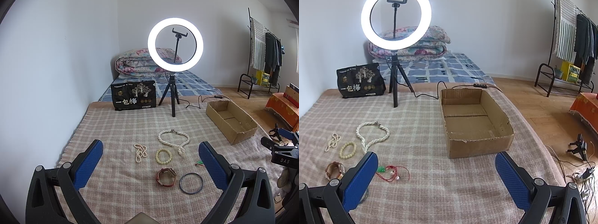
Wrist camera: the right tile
Prompt: Along the viewing direction, how far away is the empty cardboard box at x=475, y=124?
Response: 41.5 cm.

Prompt: The empty cardboard box at x=475, y=124: how wide?
Response: 18.7 cm.

